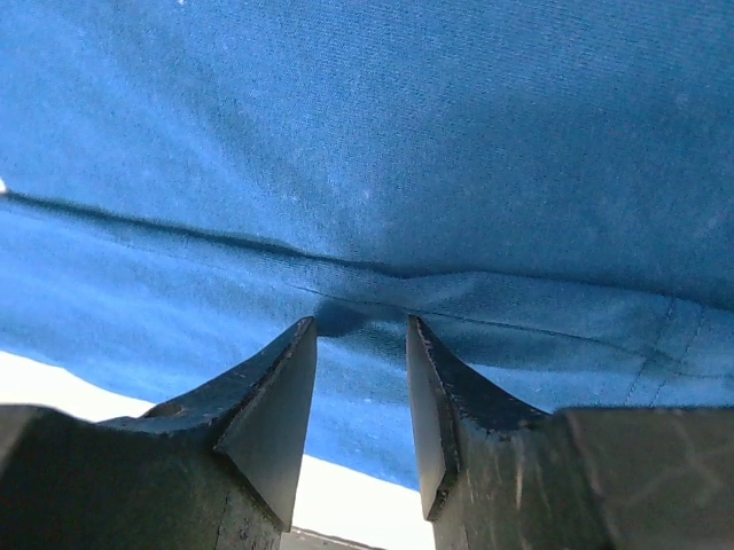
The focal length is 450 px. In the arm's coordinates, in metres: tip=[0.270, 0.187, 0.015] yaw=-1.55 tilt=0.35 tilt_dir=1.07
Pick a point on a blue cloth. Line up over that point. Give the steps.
Blue cloth: at (502, 171)
Spot straight below the gripper: (360, 328)
Offset right in the picture ≈ 0.036 m
Offset up in the picture ≈ 0.062 m
Picture right, in the arm's axes = (cos(yaw), sin(yaw)) = (cos(-1.55), sin(-1.55)) = (0.021, -1.000)
Picture up, in the arm's axes = (-sin(yaw), cos(yaw)) = (1.000, 0.021)
Move = offset right * picture right + offset up * picture up = 0.036 * (0.021, -1.000) + 0.062 * (1.000, 0.021) = (0.063, -0.035) m
Target = tip + move = (0.270, 0.187) + (0.063, -0.035) = (0.333, 0.152) m
Length of the move = sqrt(0.063^2 + (-0.035)^2) = 0.072 m
Lined up before moving (within 0.02 m)? 0.072 >= 0.02, so no
